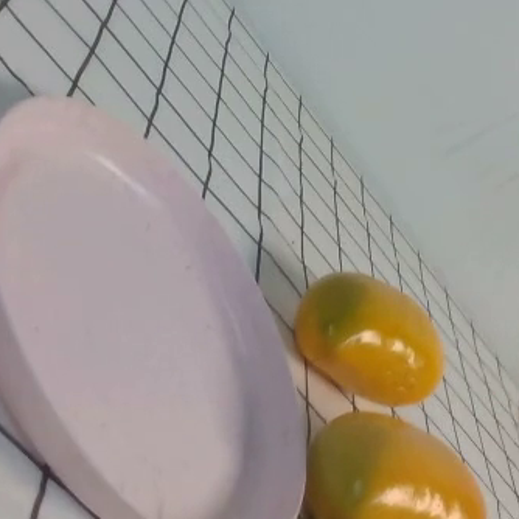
Input: How long is the fruit at (361, 331) at its longest point?
Output: ~0.084 meters
Input: Could you tell me the width of the fruit at (361, 331)?
Output: ~0.056 meters
Input: how far is the pink plate at (126, 331) from the fruit at (361, 331) in real life
Output: ~0.153 meters
